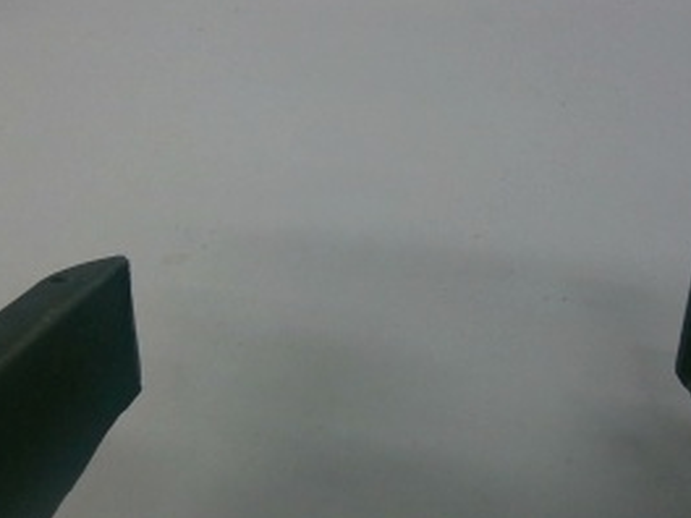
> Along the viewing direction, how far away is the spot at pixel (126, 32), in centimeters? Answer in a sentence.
Judging by eye, the spot at pixel (126, 32) is 20.5 cm from the camera.
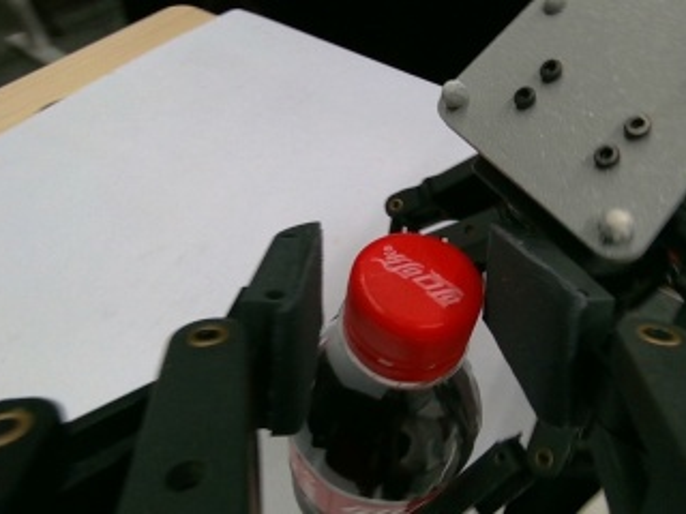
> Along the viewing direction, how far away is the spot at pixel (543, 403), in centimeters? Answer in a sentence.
Judging by eye, the spot at pixel (543, 403) is 8.0 cm from the camera.
